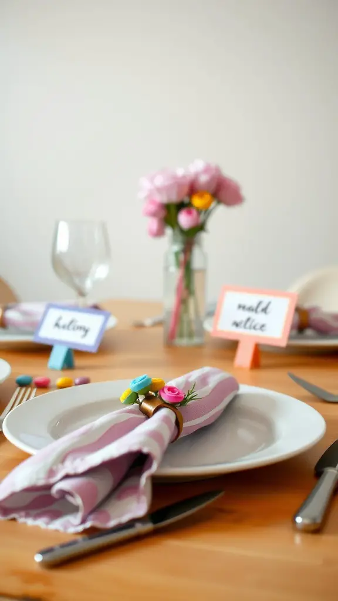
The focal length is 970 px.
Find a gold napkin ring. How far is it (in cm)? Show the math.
Pixel: (159, 404)
Edge pixels: (144, 398), (182, 425)
Size in pixels = √((182 - 144)² + (425 - 398)²) = 47 px
True size ≈ 4.0 cm
Distance = focal length · true size / size in pixels = 970 · 4.0 / 47 = 82.6 cm
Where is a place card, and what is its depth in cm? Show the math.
Pixel: (254, 320)
Edge pixels: (212, 335), (296, 303)
Size in pixels = √((296 - 212)² + (335 - 303)²) = 90 px
True size ≈ 10.7 cm
Distance = focal length · true size / size in pixels = 970 · 10.7 / 90 = 115.3 cm
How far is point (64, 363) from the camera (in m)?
1.143
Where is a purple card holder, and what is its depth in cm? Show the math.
Pixel: (72, 327)
Edge pixels: (37, 326), (105, 327)
Size in pixels = √((105 - 37)² + (327 - 326)²) = 68 px
True size ≈ 8.1 cm
Distance = focal length · true size / size in pixels = 970 · 8.1 / 68 = 115.5 cm
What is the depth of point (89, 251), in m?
1.231
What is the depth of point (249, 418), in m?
0.911
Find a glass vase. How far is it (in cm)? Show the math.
Pixel: (184, 291)
Edge pixels: (184, 345), (185, 236)
Size in pixels = √((185 - 184)² + (345 - 236)²) = 109 px
True size ≈ 14.2 cm
Distance = focal length · true size / size in pixels = 970 · 14.2 / 109 = 126.4 cm
